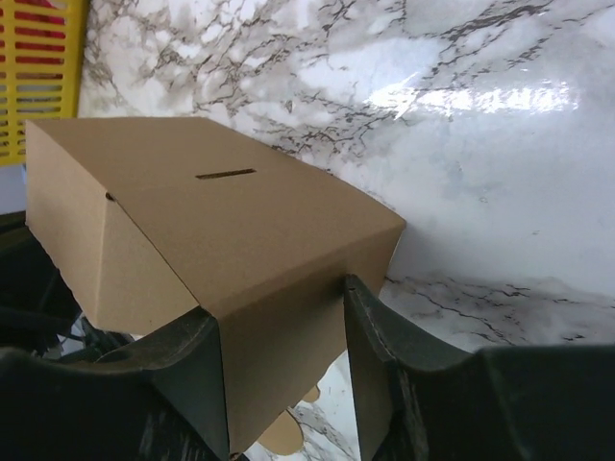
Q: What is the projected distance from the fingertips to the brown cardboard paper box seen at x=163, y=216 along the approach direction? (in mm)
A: 9
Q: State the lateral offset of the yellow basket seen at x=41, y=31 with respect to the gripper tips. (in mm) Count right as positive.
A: -247
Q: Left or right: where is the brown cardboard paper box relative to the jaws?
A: left
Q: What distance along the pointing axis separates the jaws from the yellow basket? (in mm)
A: 297
